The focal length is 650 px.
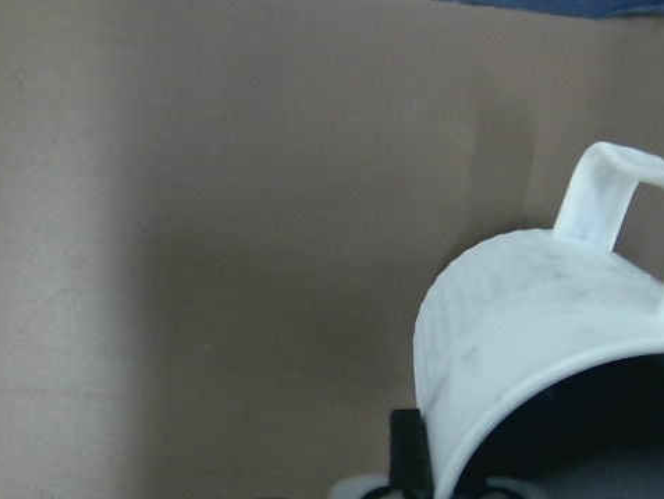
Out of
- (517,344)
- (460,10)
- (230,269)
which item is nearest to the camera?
(517,344)

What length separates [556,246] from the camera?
190 millimetres

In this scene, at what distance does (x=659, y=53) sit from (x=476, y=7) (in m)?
0.059

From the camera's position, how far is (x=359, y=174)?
0.679ft

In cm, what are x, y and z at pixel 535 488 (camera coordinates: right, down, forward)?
(3.5, 4.1, 11.1)

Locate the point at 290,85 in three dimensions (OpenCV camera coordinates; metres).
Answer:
(-0.013, -0.051, 0.202)

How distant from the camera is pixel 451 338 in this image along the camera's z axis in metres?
0.163

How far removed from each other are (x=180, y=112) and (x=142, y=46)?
0.073 feet

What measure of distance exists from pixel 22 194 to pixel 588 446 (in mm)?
193

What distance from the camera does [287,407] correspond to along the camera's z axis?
22.5 cm

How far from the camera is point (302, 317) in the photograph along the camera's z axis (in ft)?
0.715

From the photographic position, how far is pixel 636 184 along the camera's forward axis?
0.196 m

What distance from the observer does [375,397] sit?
0.222m

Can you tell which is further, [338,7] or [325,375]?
[325,375]

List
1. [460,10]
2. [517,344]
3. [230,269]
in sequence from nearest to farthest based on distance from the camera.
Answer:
[517,344]
[460,10]
[230,269]

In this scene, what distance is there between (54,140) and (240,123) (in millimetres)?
58

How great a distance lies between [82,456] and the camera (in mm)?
232

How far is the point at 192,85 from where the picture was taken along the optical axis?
204 millimetres

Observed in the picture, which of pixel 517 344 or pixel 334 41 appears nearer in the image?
pixel 517 344

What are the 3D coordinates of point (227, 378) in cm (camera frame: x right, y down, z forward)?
(-3.5, 4.4, 22.4)

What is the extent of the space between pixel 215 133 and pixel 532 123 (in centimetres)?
10.0

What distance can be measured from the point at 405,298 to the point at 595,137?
80mm

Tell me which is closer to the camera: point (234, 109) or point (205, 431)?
point (234, 109)
